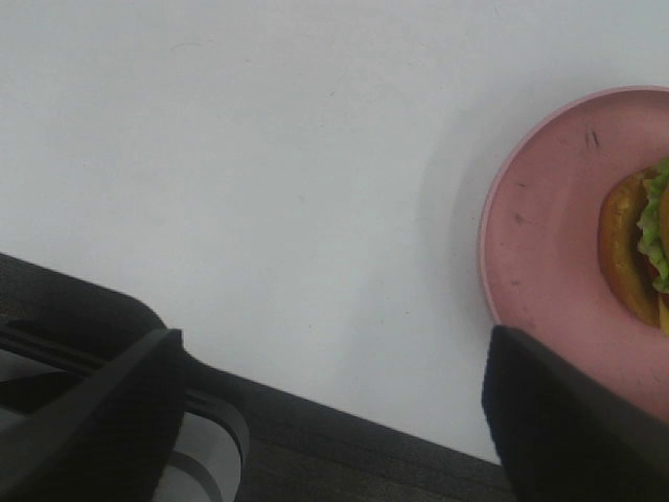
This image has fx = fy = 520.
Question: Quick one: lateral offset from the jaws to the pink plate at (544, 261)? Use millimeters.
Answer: 128 mm to the right.

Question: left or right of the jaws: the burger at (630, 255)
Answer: Right.

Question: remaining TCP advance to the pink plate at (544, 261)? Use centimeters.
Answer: Approximately 18.0 cm.

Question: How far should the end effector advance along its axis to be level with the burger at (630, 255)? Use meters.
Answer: Approximately 0.172 m.

